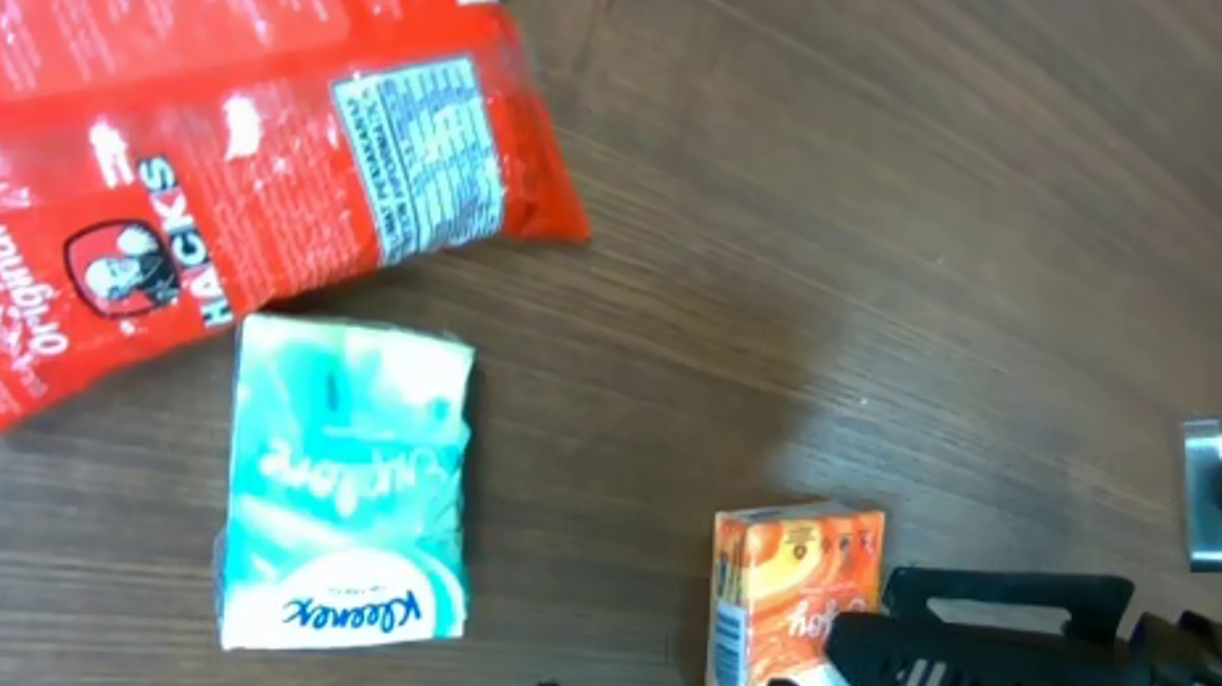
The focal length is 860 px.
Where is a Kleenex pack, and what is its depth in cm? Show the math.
Position in the image: (341, 542)
Edges: (341, 647), (348, 325)
Apparent size = √((348 − 341)² + (647 − 325)²) = 322 px
Actual size ≈ 7.2 cm
Depth = focal length × actual size ÷ apparent size = 860 × 7.2 ÷ 322 = 19.2 cm
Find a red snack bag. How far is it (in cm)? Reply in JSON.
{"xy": [172, 133], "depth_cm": 15.9}
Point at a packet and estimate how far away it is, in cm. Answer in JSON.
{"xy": [801, 555], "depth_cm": 26.4}
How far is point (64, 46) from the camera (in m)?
0.148
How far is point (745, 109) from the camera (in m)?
0.264
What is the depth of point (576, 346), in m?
0.245
